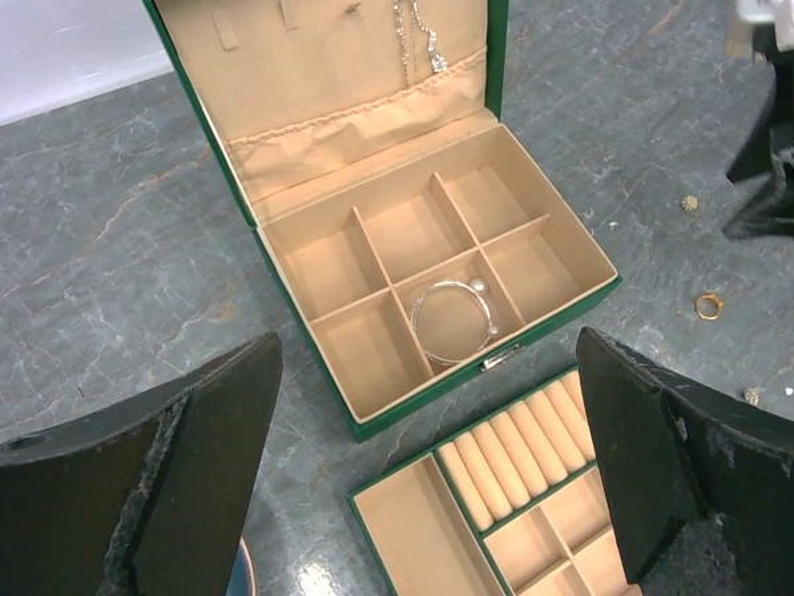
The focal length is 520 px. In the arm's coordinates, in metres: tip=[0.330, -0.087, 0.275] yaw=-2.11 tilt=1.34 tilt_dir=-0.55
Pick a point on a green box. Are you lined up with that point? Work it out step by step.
Green box: at (498, 37)
Spot straight below the gripper: (411, 459)
Offset right in the picture ≈ 0.059 m
Offset up in the picture ≈ 0.295 m
Picture right, in the arm's axes = (cos(yaw), sin(yaw)) = (cos(-2.11), sin(-2.11)) = (-0.513, -0.858)
Picture up, in the arm's axes = (-sin(yaw), cos(yaw)) = (0.858, -0.513)
Move = offset right × picture right + offset up × picture up = 0.059 × (-0.513, -0.858) + 0.295 × (0.858, -0.513) = (0.223, -0.202) m
Target = tip + move = (0.330, -0.087) + (0.223, -0.202) = (0.553, -0.289) m
Length of the move = √(0.223² + (-0.202)²) = 0.301 m
Lined up (within 0.02 m)? 0.301 ≥ 0.02, so no
